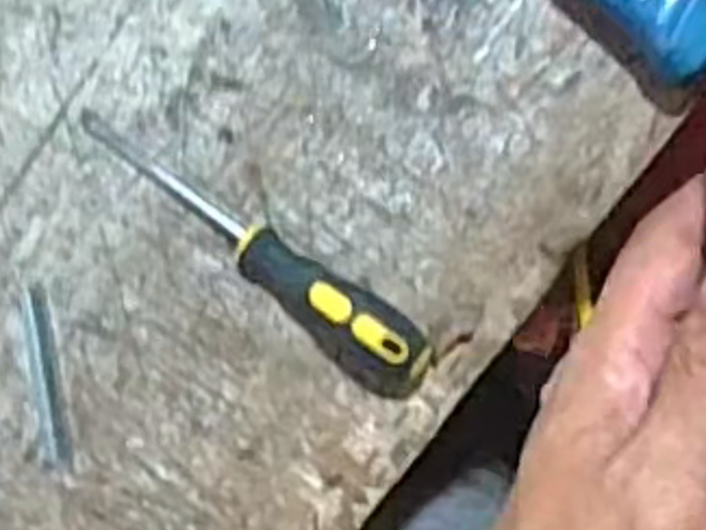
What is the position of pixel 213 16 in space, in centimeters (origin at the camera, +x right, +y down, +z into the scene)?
(-6.3, -11.3, 54.9)

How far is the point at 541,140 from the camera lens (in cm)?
53.8

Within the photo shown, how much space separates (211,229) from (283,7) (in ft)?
0.346

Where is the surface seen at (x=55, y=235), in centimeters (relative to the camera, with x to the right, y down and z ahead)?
(-14.0, -1.4, 56.2)

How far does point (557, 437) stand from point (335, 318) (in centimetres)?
21.5

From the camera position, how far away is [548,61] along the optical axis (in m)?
0.537

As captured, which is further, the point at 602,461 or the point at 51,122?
the point at 51,122

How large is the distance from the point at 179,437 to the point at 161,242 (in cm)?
9.2

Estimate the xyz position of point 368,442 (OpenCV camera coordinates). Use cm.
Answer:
(0.7, 8.1, 55.6)

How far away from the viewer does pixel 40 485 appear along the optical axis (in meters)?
0.570

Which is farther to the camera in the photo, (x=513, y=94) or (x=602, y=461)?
(x=513, y=94)

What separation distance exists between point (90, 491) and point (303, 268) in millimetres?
150

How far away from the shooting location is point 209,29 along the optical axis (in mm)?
549

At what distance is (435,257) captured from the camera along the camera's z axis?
547mm

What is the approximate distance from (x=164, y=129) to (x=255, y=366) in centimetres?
11.7

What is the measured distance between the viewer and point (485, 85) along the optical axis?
54.0cm

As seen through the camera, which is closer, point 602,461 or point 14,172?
point 602,461

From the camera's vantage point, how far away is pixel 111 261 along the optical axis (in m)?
0.561

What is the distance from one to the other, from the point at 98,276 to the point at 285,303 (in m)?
0.091

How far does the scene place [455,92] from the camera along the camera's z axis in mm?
541

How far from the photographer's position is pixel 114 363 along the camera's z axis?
56.3 cm
